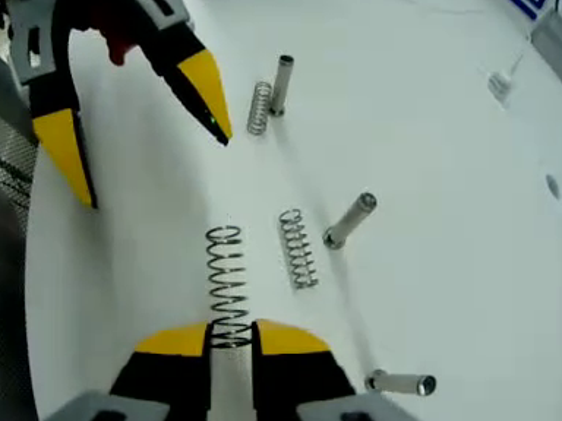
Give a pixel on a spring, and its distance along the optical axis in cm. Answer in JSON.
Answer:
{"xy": [229, 278], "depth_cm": 19.0}

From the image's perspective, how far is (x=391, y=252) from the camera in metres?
0.221

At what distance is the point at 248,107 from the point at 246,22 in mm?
152

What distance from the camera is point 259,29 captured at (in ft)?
1.044

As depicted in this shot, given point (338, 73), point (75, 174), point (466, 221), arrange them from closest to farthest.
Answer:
point (75, 174) < point (466, 221) < point (338, 73)

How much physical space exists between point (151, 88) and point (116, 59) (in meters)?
0.083

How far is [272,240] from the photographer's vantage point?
20.8cm

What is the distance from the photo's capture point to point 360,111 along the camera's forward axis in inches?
11.07

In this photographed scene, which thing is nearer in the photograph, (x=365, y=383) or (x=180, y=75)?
(x=180, y=75)

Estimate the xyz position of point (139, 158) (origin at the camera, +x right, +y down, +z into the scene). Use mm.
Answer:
(-107, -39, 215)

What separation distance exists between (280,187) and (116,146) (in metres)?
0.133

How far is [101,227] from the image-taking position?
0.186m

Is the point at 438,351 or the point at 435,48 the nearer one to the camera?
the point at 438,351

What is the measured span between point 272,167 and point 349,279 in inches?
3.95

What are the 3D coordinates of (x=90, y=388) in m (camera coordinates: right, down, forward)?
(-0.109, 0.114, 0.139)

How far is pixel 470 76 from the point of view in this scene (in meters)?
0.375

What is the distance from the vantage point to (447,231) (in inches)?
9.40

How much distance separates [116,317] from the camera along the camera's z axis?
16.3 cm
